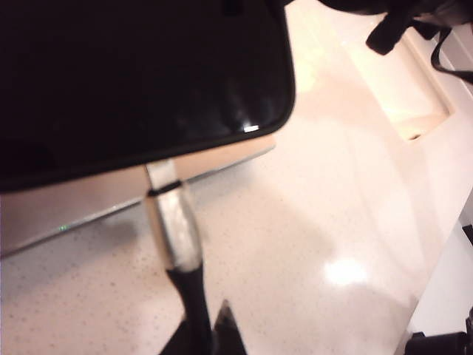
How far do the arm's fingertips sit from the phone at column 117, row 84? Around 6.6 centimeters.
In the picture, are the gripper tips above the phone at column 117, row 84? No.
